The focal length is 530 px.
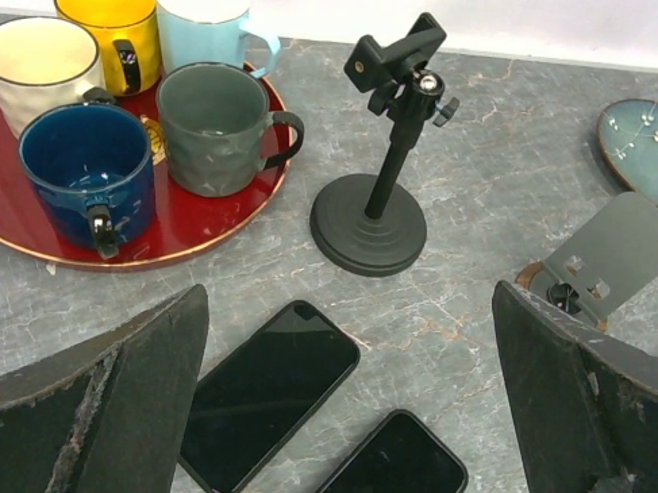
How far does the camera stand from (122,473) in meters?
0.098

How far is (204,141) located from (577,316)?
343 mm

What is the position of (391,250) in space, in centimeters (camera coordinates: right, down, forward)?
(5.6, 0.4, 47.7)

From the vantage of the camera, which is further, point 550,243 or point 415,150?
point 415,150

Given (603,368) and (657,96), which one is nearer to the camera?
(603,368)

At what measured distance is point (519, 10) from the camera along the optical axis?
691mm

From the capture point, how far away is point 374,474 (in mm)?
374

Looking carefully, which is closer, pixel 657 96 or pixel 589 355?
pixel 589 355

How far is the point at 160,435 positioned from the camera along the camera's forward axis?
0.380 feet

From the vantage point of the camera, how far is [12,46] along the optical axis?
44.3cm

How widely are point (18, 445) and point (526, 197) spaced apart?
567 mm

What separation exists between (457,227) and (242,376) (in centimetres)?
25.9

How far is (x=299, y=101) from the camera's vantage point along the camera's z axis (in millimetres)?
588

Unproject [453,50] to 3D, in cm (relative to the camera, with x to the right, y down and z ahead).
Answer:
(17.2, -27.1, 71.6)

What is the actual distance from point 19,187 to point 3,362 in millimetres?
157

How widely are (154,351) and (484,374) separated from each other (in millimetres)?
380

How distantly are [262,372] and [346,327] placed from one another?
8.1cm

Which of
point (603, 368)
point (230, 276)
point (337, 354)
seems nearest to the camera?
point (603, 368)

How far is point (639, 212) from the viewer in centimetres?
40.7

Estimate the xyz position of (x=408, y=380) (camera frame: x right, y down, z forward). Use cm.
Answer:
(6.5, 10.8, 42.9)

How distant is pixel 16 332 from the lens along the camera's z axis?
15.64 inches

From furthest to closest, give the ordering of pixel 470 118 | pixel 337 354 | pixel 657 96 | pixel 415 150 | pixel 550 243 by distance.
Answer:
pixel 657 96 > pixel 470 118 > pixel 415 150 > pixel 550 243 > pixel 337 354

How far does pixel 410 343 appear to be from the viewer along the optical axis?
0.447 meters
